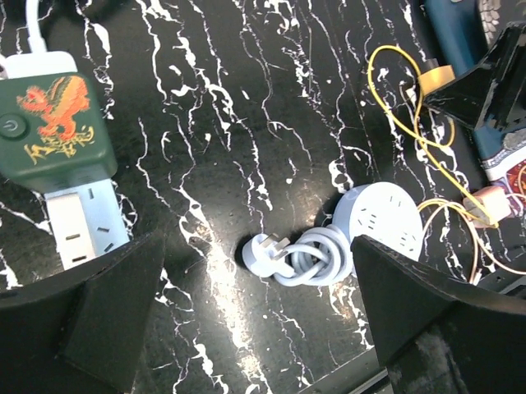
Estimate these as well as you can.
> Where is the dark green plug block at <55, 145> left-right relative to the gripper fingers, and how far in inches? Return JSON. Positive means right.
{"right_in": -4.5}
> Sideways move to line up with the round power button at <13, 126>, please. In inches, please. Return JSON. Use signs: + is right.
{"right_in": -5.2}
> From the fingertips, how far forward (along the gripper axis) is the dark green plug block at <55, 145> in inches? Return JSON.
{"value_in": 2.1}
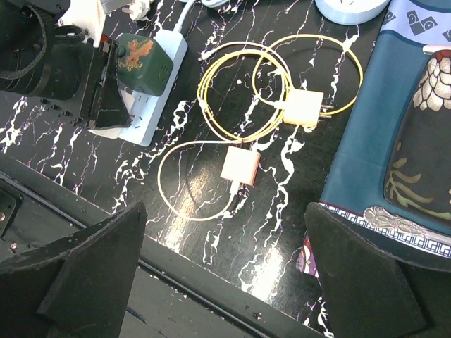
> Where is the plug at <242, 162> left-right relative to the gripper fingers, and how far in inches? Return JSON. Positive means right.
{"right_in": 0.8}
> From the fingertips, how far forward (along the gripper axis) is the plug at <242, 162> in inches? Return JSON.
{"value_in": 6.1}
